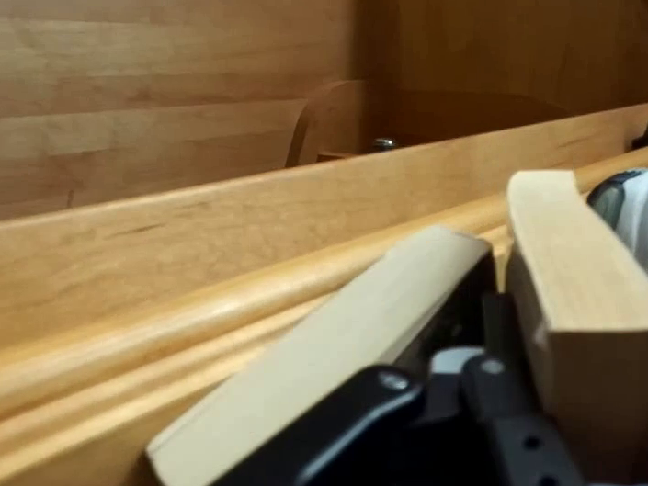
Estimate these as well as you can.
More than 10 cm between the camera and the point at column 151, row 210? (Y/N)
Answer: Y
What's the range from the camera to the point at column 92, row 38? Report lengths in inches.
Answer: Its depth is about 22.5 in.
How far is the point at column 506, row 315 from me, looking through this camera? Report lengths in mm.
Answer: It's 147 mm away.
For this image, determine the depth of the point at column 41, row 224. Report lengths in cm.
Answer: About 18.2 cm from the camera.
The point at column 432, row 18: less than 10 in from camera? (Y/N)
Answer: N
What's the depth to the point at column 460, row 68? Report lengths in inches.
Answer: I'd say 28.1 in.
